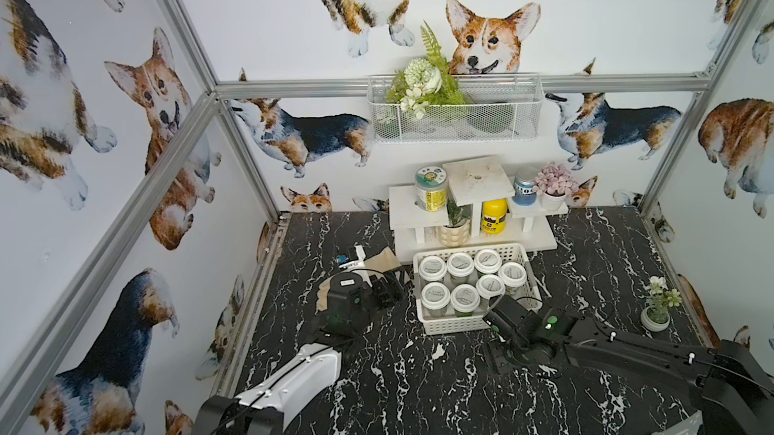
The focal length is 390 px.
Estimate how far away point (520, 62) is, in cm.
93.0
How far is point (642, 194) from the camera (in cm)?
125.0
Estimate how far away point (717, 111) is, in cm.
96.0
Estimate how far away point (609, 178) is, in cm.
119.1
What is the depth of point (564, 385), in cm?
88.7
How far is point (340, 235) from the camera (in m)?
1.191
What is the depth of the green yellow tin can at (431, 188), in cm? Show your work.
True size ≈ 11.6 cm
Edge pixels: (431, 165), (431, 211)
Size in the image = 211 - 165 = 46 px
Distance from the camera = focal length * true size / size in the image = 390 * 11.6 / 46 = 98.3 cm
